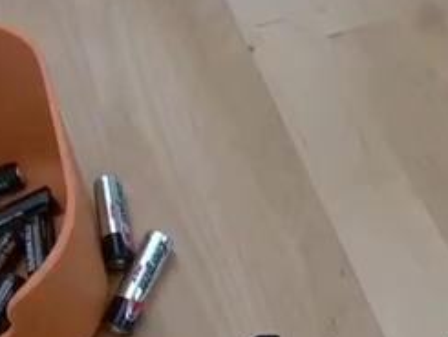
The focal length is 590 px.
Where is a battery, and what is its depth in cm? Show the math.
Pixel: (123, 314)
Edge pixels: (113, 333), (163, 233)
Span in pixels = sqrt((163 - 113)**2 + (333 - 233)**2) = 112 px
Real span ~ 5.2 cm
Distance from the camera = focal length * real span / span in pixels = 590 * 5.2 / 112 = 27.4 cm
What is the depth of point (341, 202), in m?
0.297
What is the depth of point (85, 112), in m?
0.334
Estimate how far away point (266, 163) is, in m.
0.311
